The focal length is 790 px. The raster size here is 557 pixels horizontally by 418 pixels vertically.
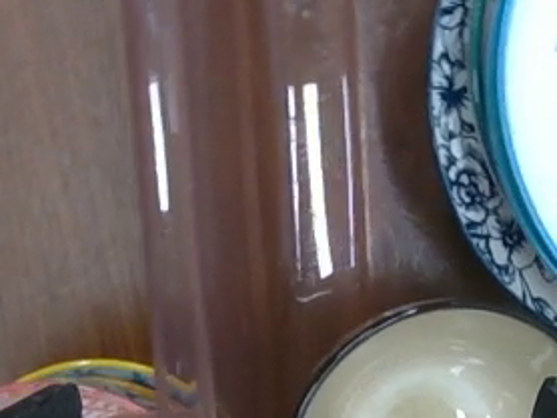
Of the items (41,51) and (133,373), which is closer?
(133,373)

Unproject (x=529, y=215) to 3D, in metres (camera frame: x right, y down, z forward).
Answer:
(0.084, 0.002, 0.263)

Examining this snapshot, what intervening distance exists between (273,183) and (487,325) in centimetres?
11.2

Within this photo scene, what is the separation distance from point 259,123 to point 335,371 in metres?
0.117

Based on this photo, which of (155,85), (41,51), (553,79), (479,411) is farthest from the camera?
(41,51)

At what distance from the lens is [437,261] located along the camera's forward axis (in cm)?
34.9

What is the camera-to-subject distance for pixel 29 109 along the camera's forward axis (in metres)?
0.341

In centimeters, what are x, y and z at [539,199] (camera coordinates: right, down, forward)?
(9.0, -0.3, 27.1)

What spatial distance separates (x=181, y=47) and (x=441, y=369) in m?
0.173

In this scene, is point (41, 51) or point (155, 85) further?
point (41, 51)

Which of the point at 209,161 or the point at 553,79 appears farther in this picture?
the point at 209,161

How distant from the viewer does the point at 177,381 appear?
191mm

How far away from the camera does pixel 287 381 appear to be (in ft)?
1.147

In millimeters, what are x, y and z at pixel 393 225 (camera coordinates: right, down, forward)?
(51, 7, 348)

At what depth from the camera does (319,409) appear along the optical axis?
28.4 cm

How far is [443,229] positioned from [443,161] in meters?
0.065

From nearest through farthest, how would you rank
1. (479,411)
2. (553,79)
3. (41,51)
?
(553,79) < (479,411) < (41,51)

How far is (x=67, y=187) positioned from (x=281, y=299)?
0.340ft

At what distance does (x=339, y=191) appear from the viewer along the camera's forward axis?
13.65 inches

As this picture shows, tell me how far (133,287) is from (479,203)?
153 millimetres

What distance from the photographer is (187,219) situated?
189 mm

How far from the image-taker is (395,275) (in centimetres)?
34.9

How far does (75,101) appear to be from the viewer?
34.2 cm
